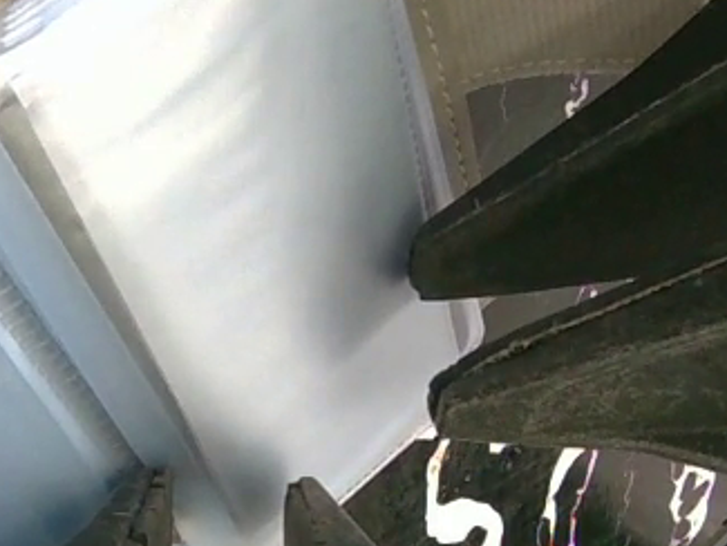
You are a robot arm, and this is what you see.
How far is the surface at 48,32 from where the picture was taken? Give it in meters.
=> Roughly 0.101 meters.
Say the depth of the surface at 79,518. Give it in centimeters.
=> It's about 13.2 centimeters away.
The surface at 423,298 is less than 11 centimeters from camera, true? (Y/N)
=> N.
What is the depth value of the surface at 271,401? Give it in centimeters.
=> The camera is 14.3 centimeters from the surface at 271,401.
